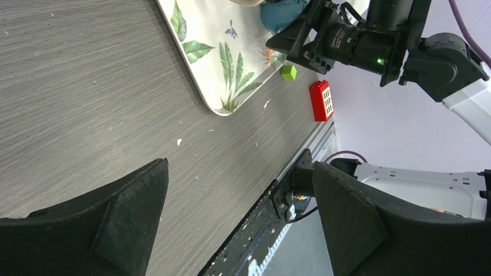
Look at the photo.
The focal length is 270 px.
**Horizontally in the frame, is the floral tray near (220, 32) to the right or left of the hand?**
Left.

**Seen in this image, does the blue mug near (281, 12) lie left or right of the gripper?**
Right.

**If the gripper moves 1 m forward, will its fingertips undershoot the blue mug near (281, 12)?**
No.

